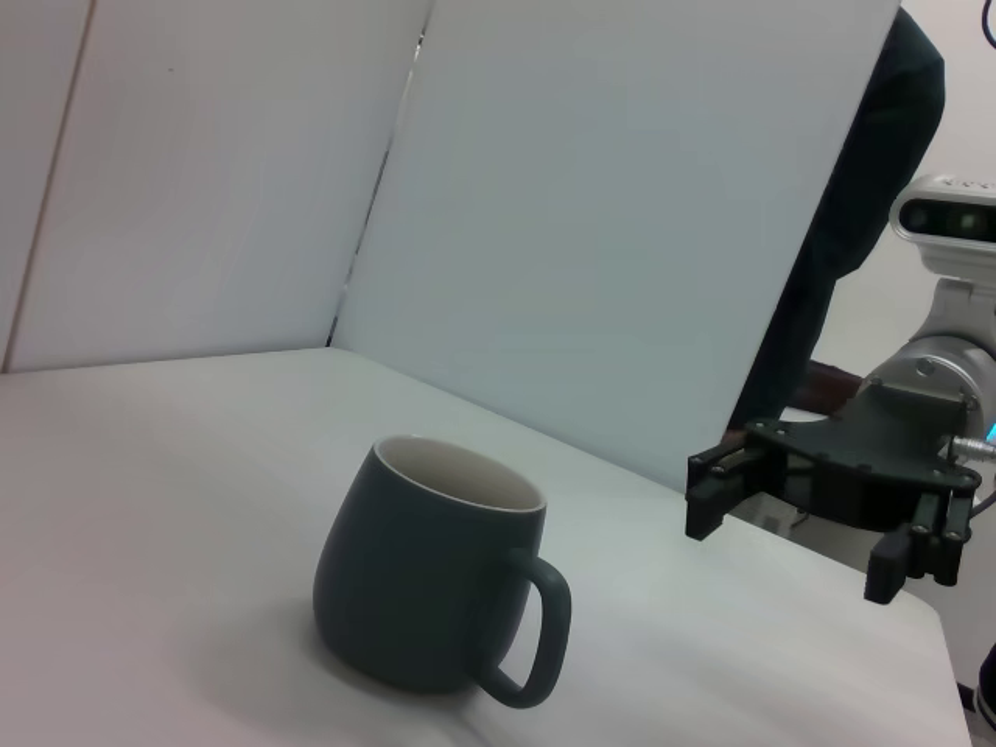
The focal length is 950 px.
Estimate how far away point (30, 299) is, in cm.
59.5
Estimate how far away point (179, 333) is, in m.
0.746
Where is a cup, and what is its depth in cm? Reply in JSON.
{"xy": [430, 568], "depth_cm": 38.5}
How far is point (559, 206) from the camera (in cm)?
89.2
